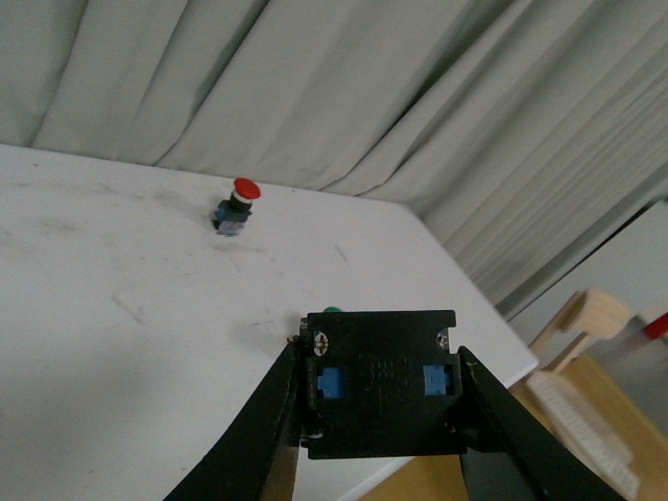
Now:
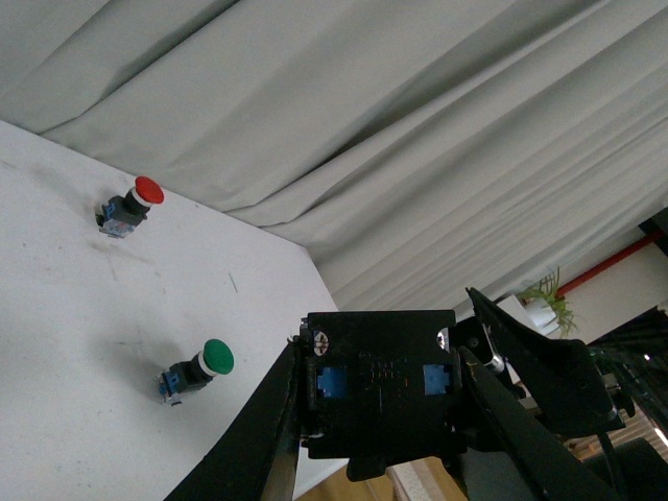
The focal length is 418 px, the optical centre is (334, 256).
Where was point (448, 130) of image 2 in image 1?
[529, 41]
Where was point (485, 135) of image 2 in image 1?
[578, 30]
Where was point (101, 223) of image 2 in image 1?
[217, 227]
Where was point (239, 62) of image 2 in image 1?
[294, 46]
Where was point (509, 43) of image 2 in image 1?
out of view
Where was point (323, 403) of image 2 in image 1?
moved
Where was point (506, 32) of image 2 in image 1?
out of view
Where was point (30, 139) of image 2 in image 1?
[148, 171]
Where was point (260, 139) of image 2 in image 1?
[333, 112]
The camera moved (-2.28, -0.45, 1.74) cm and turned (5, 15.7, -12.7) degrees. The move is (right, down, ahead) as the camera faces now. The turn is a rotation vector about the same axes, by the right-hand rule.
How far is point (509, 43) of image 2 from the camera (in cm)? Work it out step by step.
In image 1: out of view, so can't triangulate
Estimated depth ≈ 67.3 cm
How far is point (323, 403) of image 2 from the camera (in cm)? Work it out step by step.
In image 1: it moved, so can't triangulate
Estimated depth ≈ 8.1 cm
